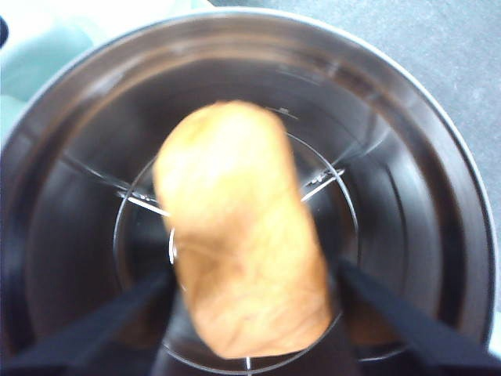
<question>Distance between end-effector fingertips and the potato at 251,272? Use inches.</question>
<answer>approx. 0.6in</answer>
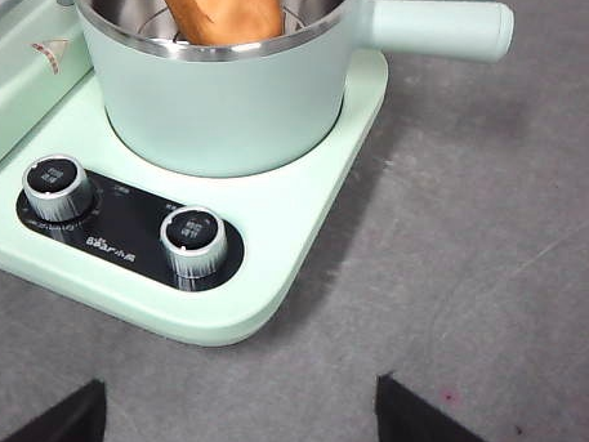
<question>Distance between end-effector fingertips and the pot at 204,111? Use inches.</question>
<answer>approx. 8.1in</answer>
